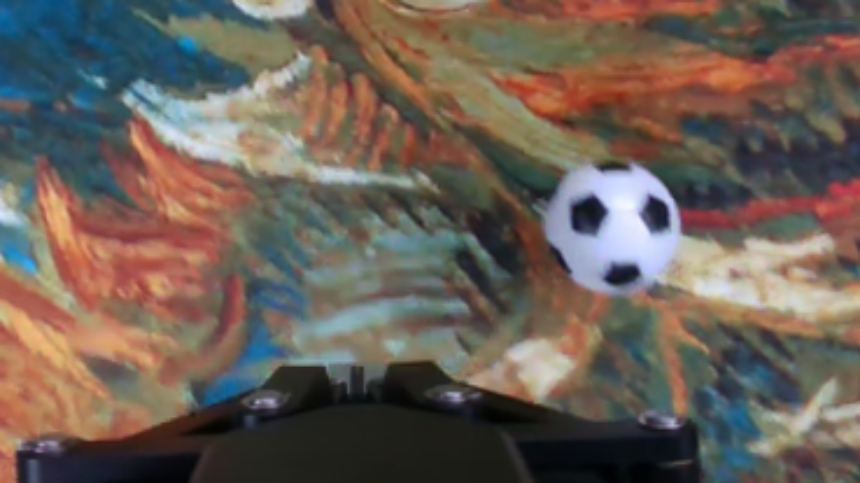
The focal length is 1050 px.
Can you tell whether the soccer ball is broader than 7 cm? Reply YES or NO.
NO
